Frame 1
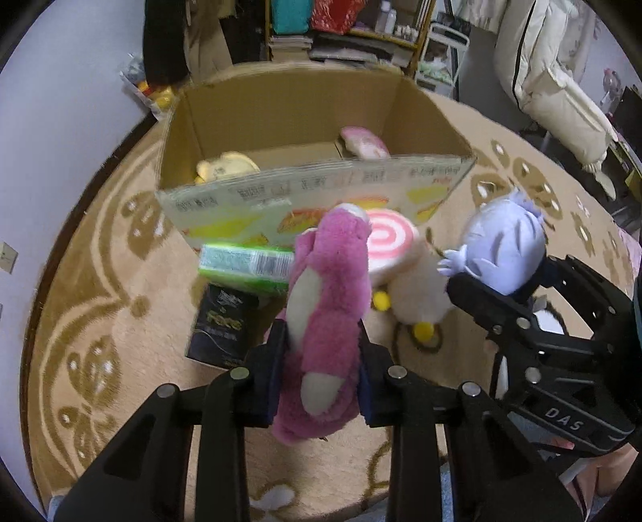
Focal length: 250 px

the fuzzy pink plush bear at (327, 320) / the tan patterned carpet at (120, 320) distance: 22.2 centimeters.
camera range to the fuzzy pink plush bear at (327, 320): 10.3 centimeters.
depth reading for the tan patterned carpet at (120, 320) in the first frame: 18.7 centimeters.
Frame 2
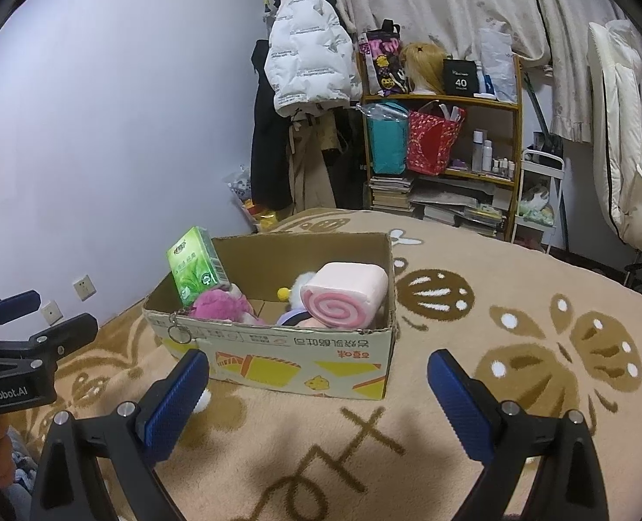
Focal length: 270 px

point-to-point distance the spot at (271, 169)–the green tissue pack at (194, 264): 99.2 centimeters.
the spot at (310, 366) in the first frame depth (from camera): 9.2 centimeters.
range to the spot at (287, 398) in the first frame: 9.3 centimeters.
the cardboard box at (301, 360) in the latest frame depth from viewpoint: 21.3 centimeters.
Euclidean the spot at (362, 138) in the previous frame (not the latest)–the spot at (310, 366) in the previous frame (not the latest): 26.4 centimeters.
